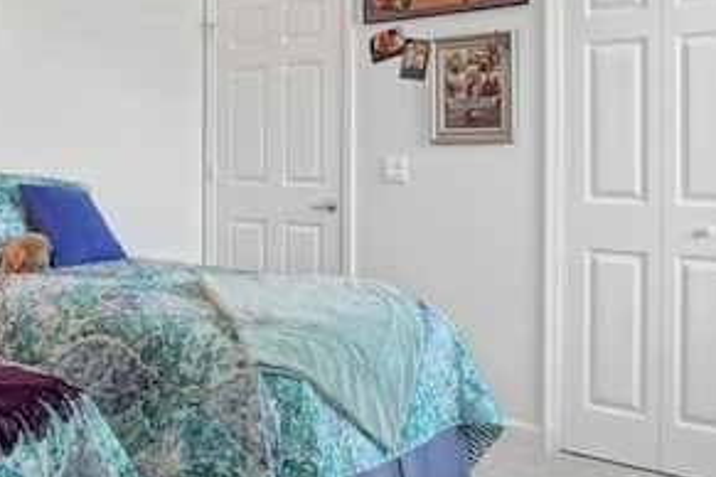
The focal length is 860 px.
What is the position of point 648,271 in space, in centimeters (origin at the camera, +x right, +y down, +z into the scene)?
(104, 11, 340)

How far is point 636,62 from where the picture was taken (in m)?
3.37

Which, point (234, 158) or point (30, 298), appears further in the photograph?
point (234, 158)

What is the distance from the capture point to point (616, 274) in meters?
3.47

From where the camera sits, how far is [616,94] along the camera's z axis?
342 cm

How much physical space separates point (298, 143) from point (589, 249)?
1470mm

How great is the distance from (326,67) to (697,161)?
1.68 meters

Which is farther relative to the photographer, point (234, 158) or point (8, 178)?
point (234, 158)

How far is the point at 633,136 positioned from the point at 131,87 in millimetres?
2328

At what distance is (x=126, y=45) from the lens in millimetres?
4164

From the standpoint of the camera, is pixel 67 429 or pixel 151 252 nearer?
pixel 67 429

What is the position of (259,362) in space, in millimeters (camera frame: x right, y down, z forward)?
(-243, 296, 2097)

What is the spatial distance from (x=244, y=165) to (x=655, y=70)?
2.03 meters

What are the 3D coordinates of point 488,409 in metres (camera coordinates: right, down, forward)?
(0.37, 0.51, 2.75)

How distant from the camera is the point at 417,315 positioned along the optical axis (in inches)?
103

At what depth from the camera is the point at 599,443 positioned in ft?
11.6

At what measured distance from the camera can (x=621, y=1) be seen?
11.1ft

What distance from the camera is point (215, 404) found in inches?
83.5

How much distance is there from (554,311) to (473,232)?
452 mm

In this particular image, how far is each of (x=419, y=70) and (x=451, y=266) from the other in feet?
2.85

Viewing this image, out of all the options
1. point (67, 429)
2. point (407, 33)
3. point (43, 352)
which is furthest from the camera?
point (407, 33)

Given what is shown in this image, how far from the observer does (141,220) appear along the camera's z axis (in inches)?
169

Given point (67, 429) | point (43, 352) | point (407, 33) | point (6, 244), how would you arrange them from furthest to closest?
point (407, 33) > point (6, 244) > point (43, 352) > point (67, 429)
